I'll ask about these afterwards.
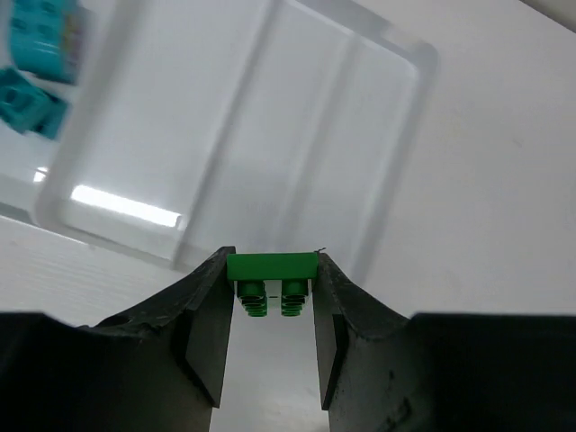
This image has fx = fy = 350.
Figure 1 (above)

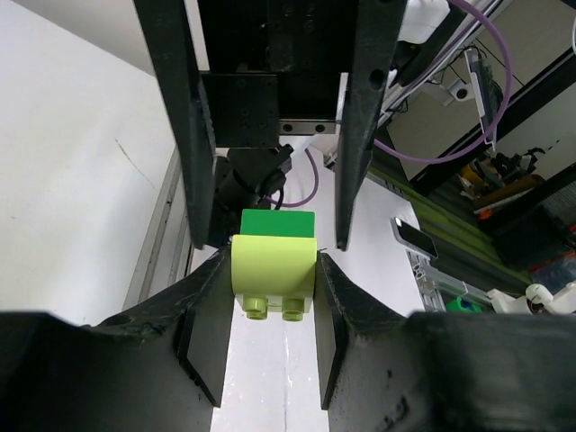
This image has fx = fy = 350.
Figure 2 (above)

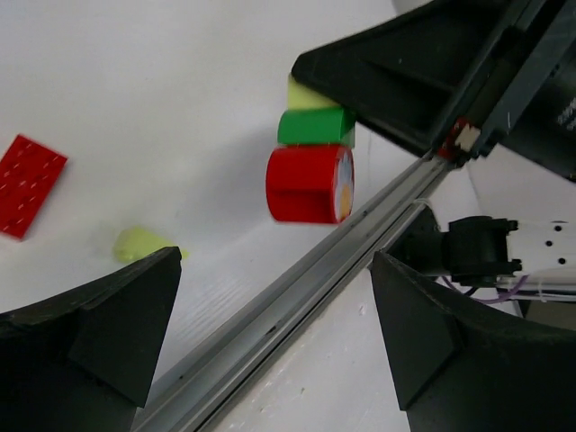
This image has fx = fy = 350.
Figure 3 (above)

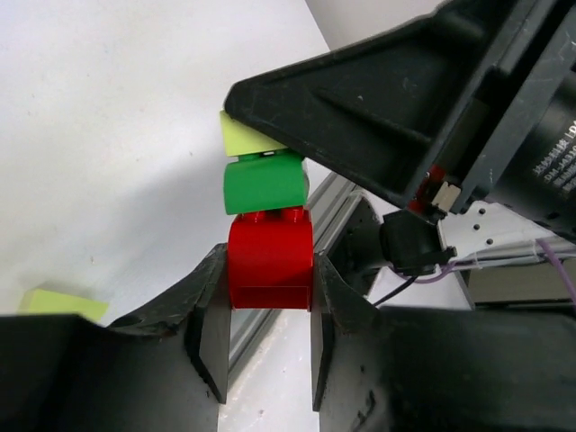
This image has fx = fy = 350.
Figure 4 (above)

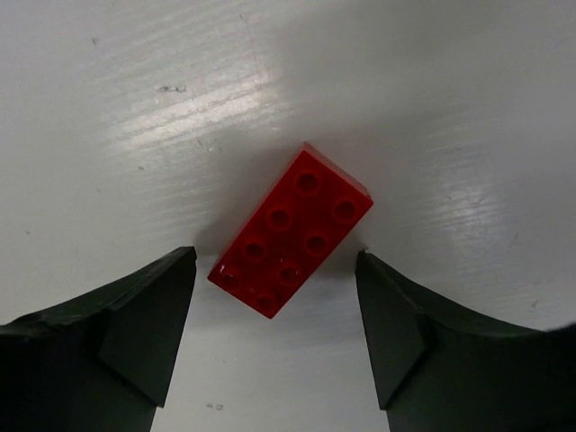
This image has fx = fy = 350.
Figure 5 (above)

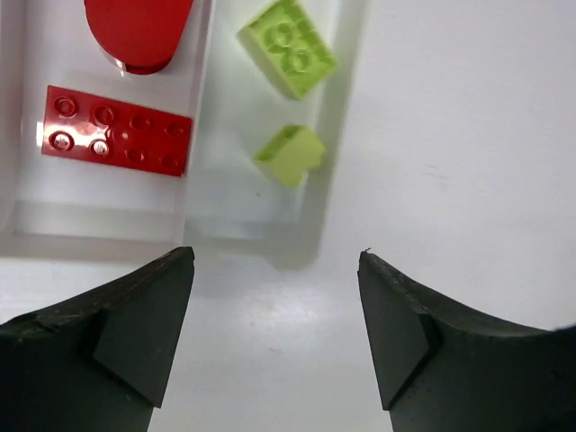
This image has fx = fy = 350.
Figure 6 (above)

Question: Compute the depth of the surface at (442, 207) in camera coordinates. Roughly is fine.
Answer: The camera is 296mm from the surface at (442, 207).

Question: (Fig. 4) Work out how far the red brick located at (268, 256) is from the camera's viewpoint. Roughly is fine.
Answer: It's 133mm away.

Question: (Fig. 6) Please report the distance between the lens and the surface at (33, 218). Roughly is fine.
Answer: It's 185mm away.

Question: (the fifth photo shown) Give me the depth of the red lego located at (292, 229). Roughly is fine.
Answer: The depth is 129mm.

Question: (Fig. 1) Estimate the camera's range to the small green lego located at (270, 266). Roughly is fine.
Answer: Roughly 123mm from the viewpoint.

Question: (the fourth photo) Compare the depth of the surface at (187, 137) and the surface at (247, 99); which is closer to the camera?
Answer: The surface at (247, 99) is the nearer one.

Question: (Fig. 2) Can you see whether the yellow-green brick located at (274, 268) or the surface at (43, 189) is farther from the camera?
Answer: The surface at (43, 189) is the farther one.

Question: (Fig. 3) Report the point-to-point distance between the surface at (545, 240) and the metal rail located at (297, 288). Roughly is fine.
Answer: My estimate is 280mm.

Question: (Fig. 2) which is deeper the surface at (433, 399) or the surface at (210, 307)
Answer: Farther: the surface at (210, 307)

